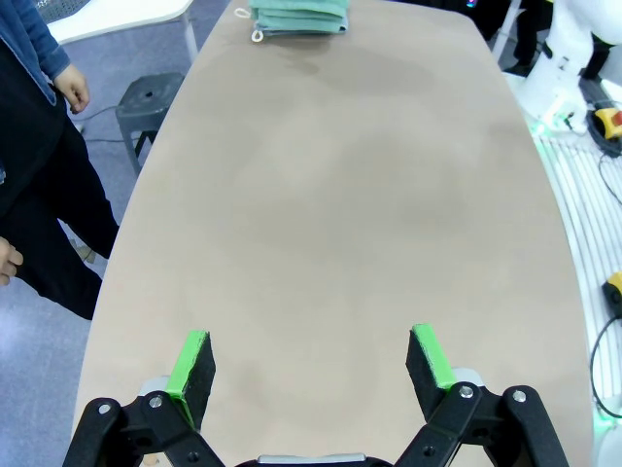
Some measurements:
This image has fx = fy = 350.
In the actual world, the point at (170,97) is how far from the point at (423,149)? 1.110m.
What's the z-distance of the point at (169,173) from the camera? 0.446m.
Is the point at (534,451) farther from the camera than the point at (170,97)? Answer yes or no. No.
